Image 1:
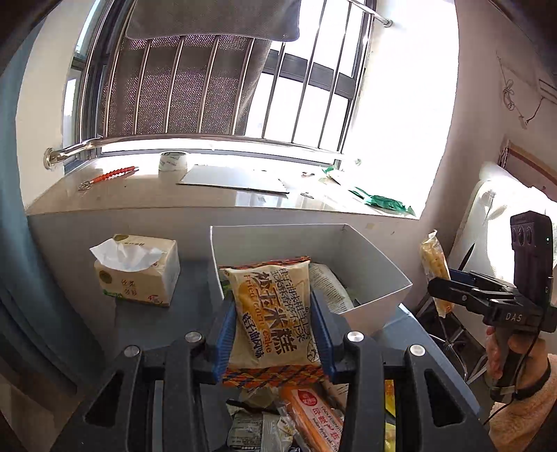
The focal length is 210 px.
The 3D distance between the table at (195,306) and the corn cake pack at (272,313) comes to 0.266 m.
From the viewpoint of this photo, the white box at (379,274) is 0.361 m away.
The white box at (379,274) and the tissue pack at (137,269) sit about 0.401 m from each other.
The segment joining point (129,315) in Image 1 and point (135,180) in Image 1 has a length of 0.355 m.
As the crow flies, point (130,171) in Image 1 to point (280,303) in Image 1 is 0.636 m.
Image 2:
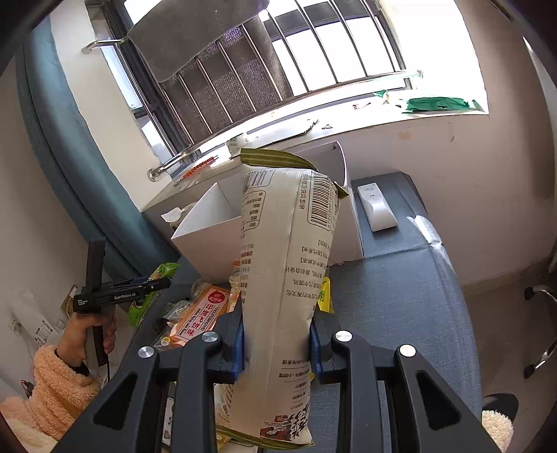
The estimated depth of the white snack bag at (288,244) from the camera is 0.084 m.
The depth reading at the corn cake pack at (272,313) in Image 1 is 0.109 m.
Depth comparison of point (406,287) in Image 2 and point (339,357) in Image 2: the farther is point (406,287) in Image 2.
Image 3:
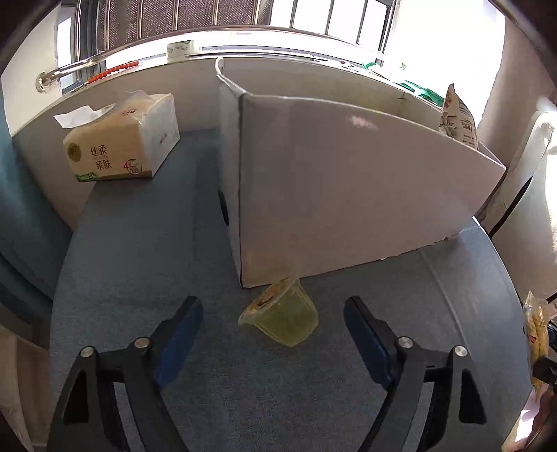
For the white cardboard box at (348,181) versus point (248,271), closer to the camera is the white cardboard box at (348,181).
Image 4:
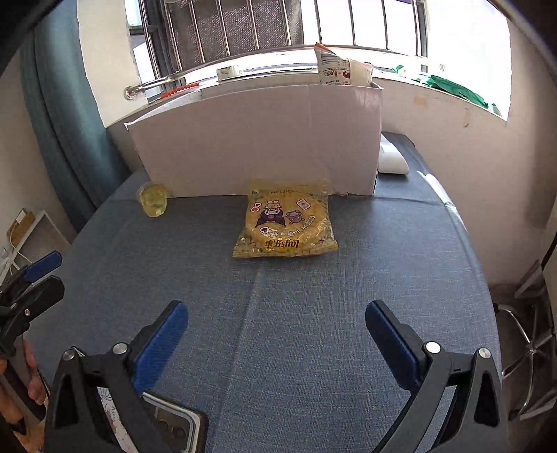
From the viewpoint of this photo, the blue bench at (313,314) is 0.142 m away.
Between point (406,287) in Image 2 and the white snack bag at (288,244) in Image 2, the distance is 0.220 m.
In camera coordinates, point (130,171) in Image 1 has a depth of 0.511 m.
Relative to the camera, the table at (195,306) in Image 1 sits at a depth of 0.329 m.
